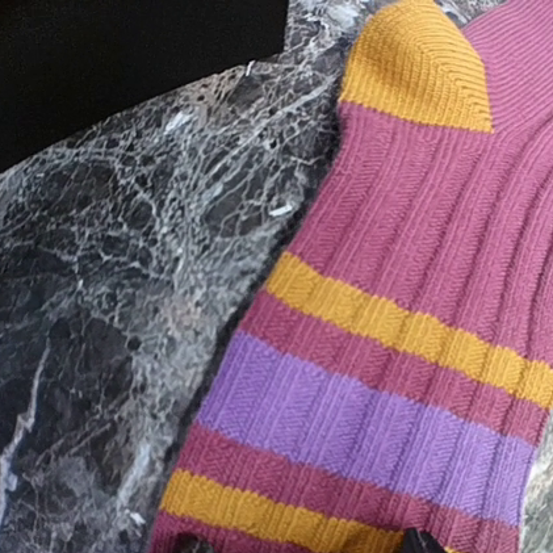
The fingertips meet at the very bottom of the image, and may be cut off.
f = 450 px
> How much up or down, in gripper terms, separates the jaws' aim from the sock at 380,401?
up by 1.0 in
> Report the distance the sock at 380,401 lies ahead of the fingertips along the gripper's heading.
approx. 0.9 in
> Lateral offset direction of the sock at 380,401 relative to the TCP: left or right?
right
